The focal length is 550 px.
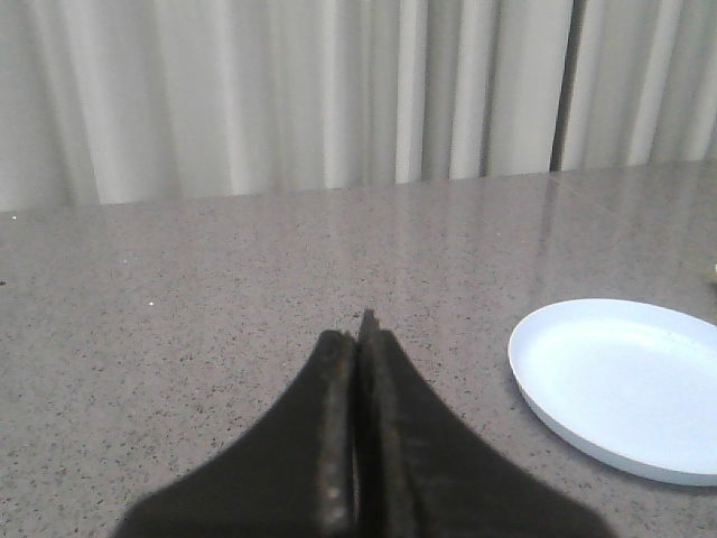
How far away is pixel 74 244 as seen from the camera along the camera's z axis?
640 millimetres

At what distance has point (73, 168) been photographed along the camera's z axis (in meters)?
0.745

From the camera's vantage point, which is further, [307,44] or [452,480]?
[307,44]

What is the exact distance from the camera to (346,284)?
0.541m

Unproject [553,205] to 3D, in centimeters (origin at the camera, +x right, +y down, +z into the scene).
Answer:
(25.4, -5.0, 72.0)

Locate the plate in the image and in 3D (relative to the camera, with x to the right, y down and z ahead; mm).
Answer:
(629, 388), at (190, 102, 391)

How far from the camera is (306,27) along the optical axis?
27.90 inches

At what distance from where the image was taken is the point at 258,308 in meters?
0.503

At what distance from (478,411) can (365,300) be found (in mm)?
167

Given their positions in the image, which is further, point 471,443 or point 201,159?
point 201,159

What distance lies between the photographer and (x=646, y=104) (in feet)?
2.739

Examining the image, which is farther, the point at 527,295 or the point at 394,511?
the point at 527,295

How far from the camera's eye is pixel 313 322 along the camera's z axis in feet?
1.574

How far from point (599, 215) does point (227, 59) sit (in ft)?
1.647

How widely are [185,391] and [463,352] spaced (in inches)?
8.34

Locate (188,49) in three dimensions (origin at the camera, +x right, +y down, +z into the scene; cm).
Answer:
(-21.4, -24.4, 69.4)

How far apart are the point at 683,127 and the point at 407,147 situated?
0.467 metres

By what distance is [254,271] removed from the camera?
0.570 meters
